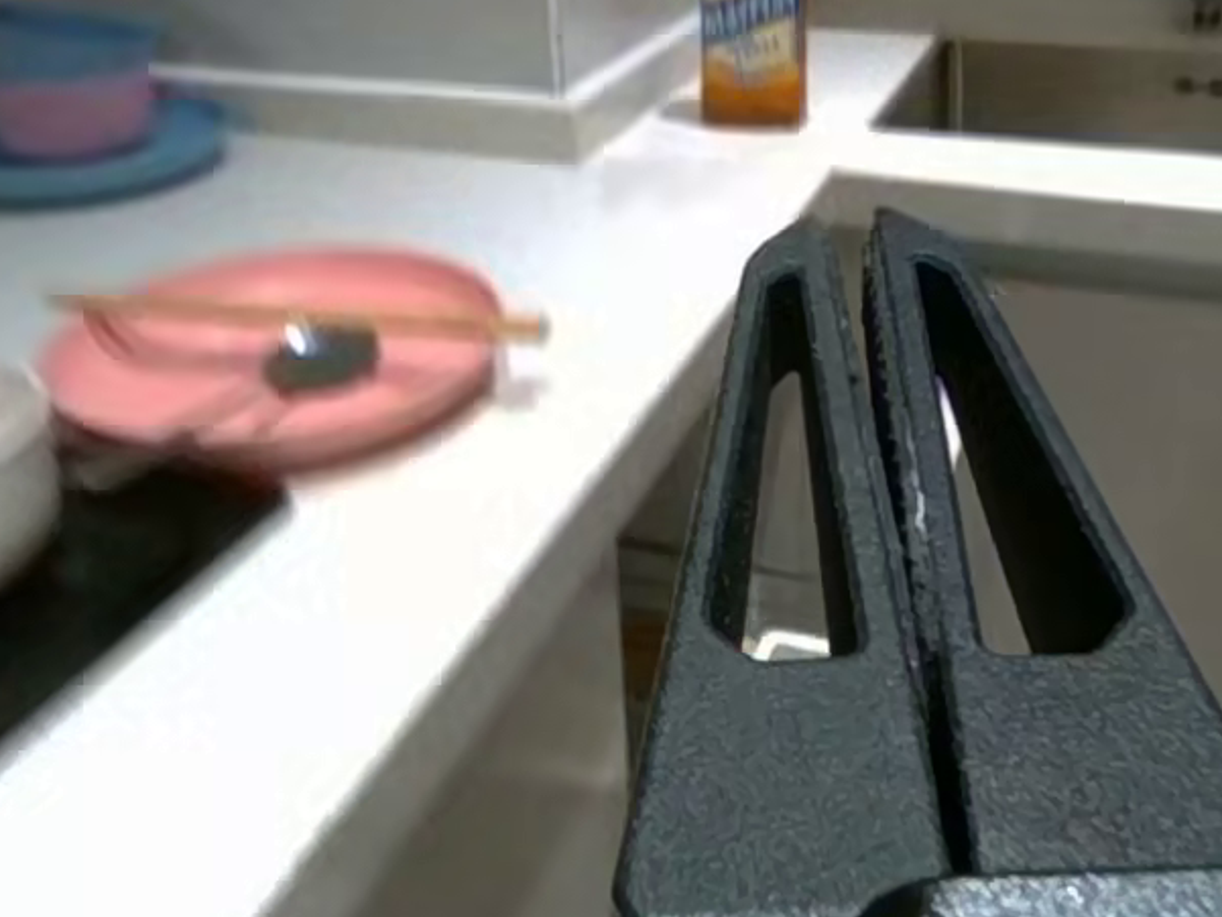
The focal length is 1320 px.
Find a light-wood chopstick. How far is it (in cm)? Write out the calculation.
Position in the image: (177, 308)
Edge pixels: (51, 303), (548, 329)
Apparent size = sqrt((548 - 51)^2 + (329 - 303)^2) = 498 px
True size ≈ 23.1 cm
Distance from the camera = focal length * true size / apparent size = 1320 * 23.1 / 498 = 61.2 cm
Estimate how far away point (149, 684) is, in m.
0.416
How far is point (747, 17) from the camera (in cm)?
93.5
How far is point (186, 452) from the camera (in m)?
0.513
